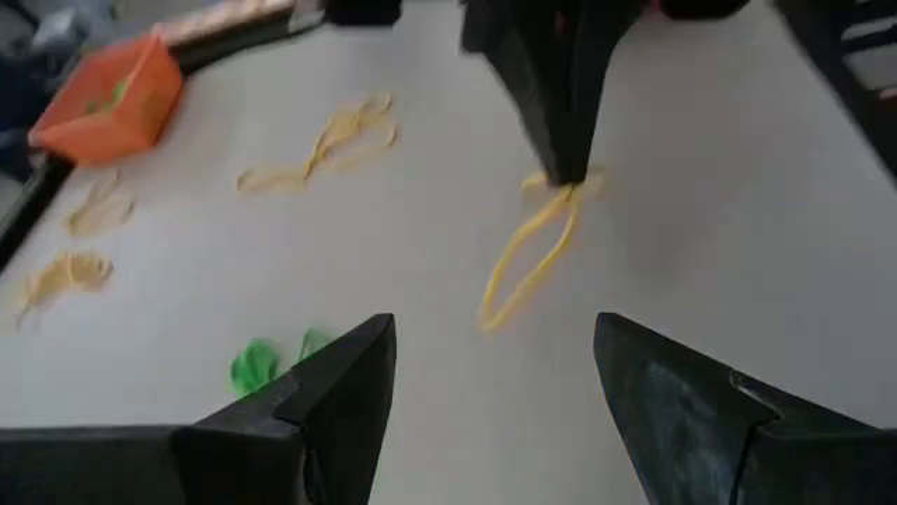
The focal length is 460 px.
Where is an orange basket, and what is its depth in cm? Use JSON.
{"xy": [101, 124], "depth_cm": 45.3}
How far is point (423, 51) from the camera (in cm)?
43.9
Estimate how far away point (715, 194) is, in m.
0.27
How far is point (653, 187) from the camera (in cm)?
28.1
